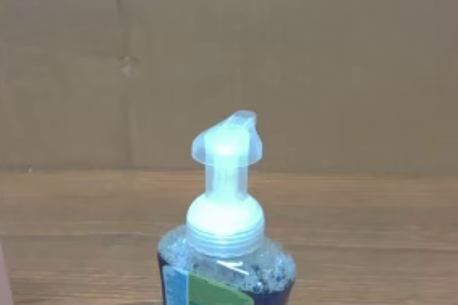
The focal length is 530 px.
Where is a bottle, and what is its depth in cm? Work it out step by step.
Position in the image: (227, 268)
Edge pixels: (159, 263), (293, 263)
Size in the image = 293 − 159 = 134 px
True size ≈ 7.5 cm
Depth = focal length × true size ÷ size in the image = 530 × 7.5 ÷ 134 = 29.7 cm
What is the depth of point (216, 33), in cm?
56.6
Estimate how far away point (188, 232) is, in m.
0.287
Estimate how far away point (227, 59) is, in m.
0.579
